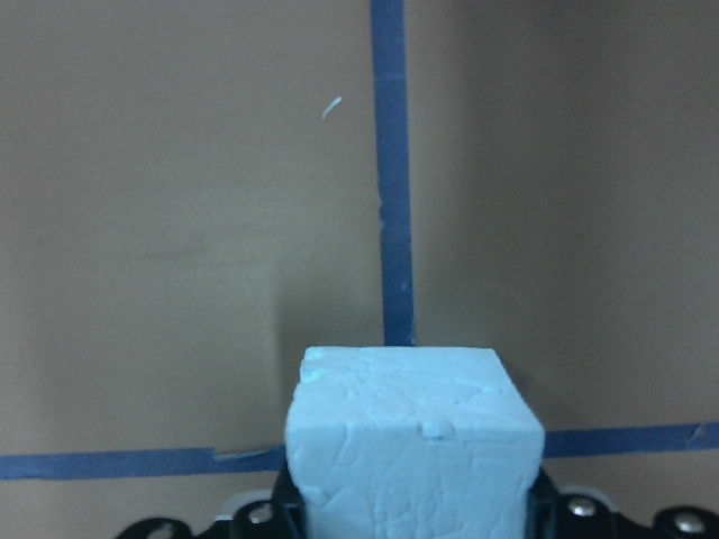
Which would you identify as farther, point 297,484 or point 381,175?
point 381,175

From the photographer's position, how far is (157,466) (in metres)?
0.197

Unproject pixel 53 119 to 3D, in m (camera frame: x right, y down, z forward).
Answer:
(-0.102, -0.048, 0.170)

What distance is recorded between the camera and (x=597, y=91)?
0.545 ft

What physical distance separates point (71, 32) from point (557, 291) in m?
0.179

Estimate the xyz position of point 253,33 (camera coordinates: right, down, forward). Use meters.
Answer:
(-0.036, -0.073, 0.164)

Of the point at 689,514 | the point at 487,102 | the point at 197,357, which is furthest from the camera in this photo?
the point at 197,357

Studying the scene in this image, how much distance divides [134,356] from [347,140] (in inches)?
4.24

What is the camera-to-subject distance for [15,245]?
17.8 centimetres

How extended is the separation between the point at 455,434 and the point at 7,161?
0.165 meters

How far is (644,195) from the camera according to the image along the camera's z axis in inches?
6.84

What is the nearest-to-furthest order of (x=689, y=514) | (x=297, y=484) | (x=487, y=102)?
(x=689, y=514), (x=297, y=484), (x=487, y=102)

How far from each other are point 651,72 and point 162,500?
227 millimetres

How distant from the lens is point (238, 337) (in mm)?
187

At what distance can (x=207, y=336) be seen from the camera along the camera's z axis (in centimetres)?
18.7

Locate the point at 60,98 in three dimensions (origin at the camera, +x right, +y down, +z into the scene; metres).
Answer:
(-0.099, -0.055, 0.168)

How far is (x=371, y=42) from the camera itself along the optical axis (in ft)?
0.539

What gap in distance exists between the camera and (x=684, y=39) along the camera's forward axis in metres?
0.163

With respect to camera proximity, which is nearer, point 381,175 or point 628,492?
point 381,175

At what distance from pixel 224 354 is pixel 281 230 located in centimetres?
5.0

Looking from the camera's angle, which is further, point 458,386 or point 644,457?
point 644,457

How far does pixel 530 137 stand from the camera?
0.556 feet

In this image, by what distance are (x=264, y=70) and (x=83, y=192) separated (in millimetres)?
73
